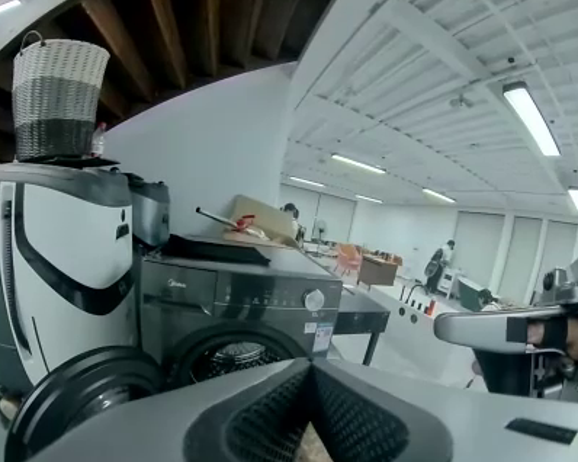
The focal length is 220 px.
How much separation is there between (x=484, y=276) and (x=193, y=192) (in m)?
6.317

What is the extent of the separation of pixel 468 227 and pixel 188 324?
6.541m

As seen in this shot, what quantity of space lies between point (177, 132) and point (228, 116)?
0.463 metres

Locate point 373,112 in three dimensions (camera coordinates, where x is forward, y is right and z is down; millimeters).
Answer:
(2682, 1122, -1630)

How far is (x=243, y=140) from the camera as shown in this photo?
6.383 feet

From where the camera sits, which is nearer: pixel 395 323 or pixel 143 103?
pixel 143 103

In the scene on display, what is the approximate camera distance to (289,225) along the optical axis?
206.6cm

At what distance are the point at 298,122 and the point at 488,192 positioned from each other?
430.1 centimetres

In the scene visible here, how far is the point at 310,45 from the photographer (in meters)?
1.501

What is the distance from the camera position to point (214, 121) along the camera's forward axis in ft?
5.981

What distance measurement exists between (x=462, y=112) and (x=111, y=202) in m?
3.198

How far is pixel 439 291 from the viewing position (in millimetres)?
4727

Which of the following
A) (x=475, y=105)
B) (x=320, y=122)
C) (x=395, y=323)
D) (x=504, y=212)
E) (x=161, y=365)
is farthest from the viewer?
(x=504, y=212)

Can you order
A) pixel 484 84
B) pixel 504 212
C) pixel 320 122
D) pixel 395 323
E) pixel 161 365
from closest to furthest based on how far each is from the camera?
pixel 161 365 < pixel 484 84 < pixel 395 323 < pixel 320 122 < pixel 504 212

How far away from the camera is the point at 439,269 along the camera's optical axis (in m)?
4.718

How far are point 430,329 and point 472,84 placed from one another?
7.939 ft

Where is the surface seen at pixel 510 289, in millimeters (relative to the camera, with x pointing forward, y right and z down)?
(3636, 5242, 1314)

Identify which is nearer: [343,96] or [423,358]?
[423,358]

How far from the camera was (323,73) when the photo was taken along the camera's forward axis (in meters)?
1.843

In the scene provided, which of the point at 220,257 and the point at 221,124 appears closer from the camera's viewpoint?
the point at 220,257

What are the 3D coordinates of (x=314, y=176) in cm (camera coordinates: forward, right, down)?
(563.7, 65.0, -142.9)

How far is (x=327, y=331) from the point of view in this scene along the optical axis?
674mm

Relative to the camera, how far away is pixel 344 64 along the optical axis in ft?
6.224
